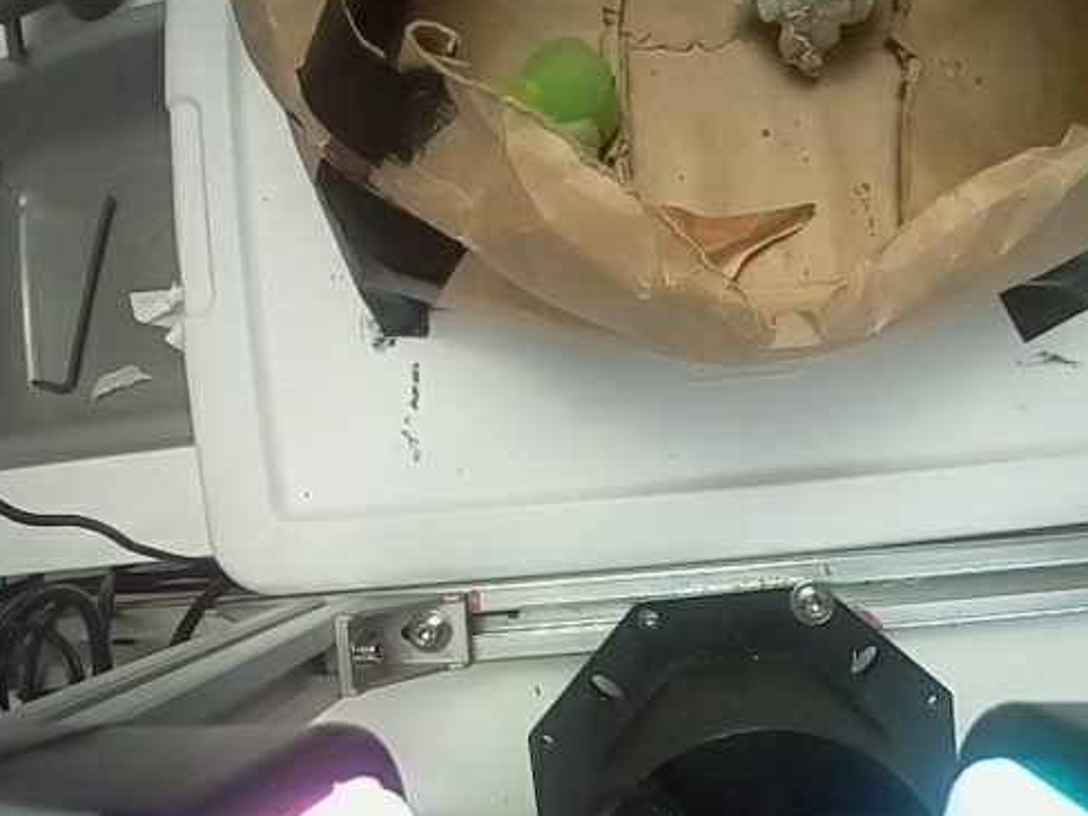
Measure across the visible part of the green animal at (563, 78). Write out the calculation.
True size: about 3.6 cm
Endpoints: (531, 55), (619, 119)
Apparent size = sqrt((619 - 531)^2 + (119 - 55)^2) = 109 px
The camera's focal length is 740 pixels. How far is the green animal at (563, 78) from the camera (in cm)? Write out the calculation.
Distance from the camera = focal length * true size / apparent size = 740 * 3.6 / 109 = 24.4 cm
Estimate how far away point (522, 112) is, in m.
0.140
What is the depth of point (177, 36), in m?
0.285
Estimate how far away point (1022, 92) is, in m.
0.259
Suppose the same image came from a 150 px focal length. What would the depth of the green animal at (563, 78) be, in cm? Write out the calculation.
Distance from the camera = focal length * true size / apparent size = 150 * 3.6 / 109 = 5.0 cm
